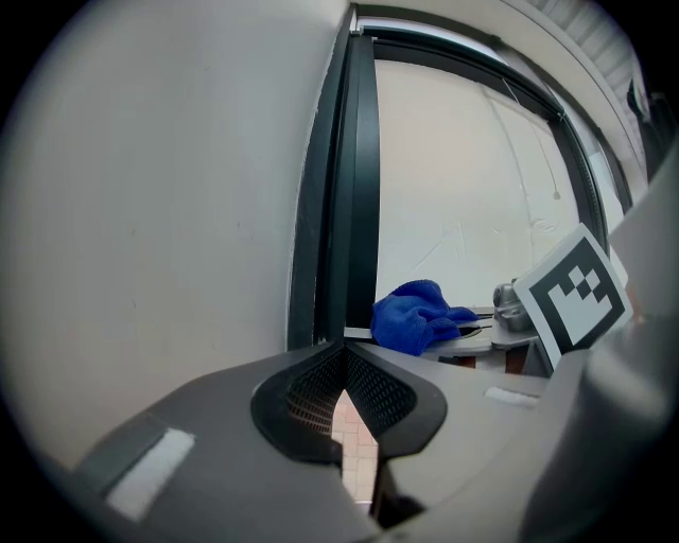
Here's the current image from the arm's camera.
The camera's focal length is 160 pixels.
[request] Estimate depth: the spot at pixel (310, 196). Tell me briefly.
[reply] Its depth is about 18.1cm.
[request] How far is the spot at pixel (310, 196) to the spot at pixel (435, 214)? Tell me briefly.
[reply] It's about 22.1cm.
[request] For this image, determine the depth of the spot at pixel (404, 233). Tell me briefly.
[reply] Roughly 26.3cm.
[request] I'm trying to figure out if the spot at pixel (315, 294) or the spot at pixel (476, 235) is closer to the camera. Which? Tell me briefly.
[reply] The spot at pixel (315, 294) is nearer the lens.
[request] Which is farther away in this picture, the spot at pixel (435, 214) or the spot at pixel (295, 342)? Tell me briefly.
[reply] That's the spot at pixel (435, 214).
[request] quick q: the spot at pixel (324, 328) under 50cm from the cam?
[reply] Yes
